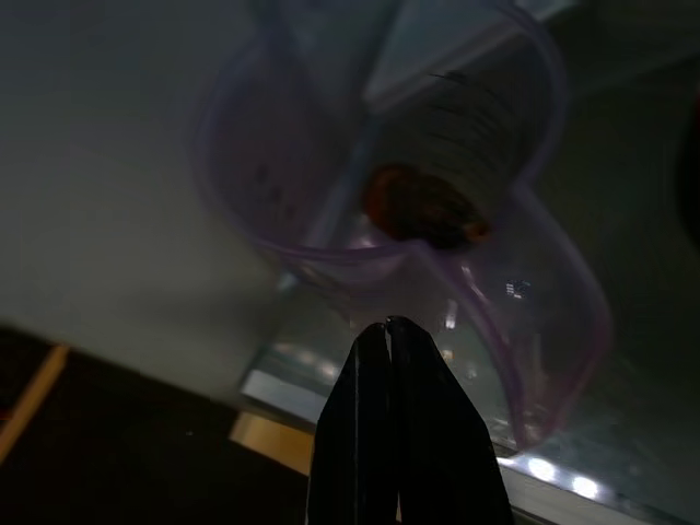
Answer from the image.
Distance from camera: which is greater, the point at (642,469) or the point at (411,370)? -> point at (642,469)
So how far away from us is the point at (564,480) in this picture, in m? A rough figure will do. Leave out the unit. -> 0.16
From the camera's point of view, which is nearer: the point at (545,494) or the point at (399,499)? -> point at (399,499)
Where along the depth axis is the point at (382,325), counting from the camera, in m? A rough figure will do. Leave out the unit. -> 0.10
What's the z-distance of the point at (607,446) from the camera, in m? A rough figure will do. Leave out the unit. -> 0.16
